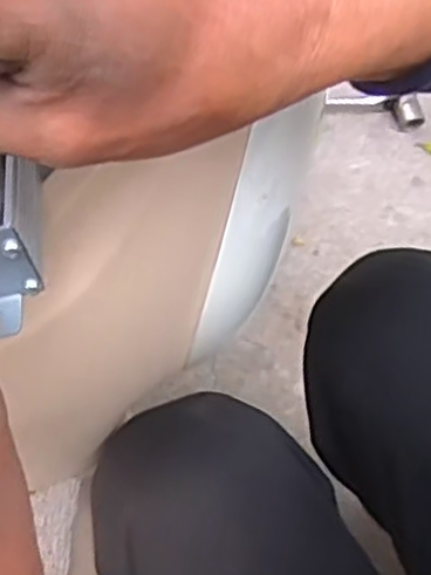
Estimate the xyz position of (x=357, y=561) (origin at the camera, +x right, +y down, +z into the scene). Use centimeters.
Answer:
(7.8, 15.4, 45.9)

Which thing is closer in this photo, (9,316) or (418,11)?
(418,11)

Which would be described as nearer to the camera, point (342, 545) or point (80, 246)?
point (80, 246)

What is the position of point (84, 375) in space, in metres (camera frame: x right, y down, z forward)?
(-0.057, 0.038, 0.334)

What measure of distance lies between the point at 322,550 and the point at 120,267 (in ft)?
0.697

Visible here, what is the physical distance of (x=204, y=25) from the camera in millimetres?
183

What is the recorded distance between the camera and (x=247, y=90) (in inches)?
7.78

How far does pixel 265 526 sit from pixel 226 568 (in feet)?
0.097

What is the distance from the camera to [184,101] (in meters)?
0.191

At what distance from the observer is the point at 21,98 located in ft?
0.614

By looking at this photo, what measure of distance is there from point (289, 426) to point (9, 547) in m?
0.699

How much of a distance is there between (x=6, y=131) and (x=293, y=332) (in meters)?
0.743

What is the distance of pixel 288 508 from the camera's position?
1.368 feet

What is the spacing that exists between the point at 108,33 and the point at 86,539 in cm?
37.0

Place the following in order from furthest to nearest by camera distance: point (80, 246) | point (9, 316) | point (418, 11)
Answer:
point (80, 246), point (9, 316), point (418, 11)

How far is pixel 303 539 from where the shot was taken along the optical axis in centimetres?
41.5

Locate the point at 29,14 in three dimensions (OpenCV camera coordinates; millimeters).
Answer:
(-38, -56, 157)

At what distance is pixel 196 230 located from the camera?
31.0 cm

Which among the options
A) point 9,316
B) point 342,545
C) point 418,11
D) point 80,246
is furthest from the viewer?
point 342,545

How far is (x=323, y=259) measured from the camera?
3.197 feet

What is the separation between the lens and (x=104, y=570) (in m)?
0.468

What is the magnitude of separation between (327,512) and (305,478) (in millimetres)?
22
